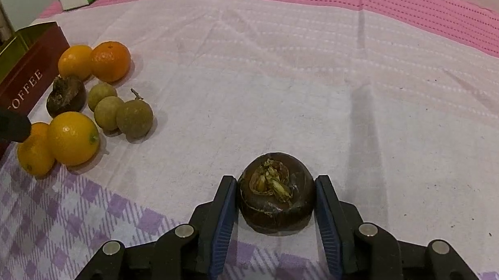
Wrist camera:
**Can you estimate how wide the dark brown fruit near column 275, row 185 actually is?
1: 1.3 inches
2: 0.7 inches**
1

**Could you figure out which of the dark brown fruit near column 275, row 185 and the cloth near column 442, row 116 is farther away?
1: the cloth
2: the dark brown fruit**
1

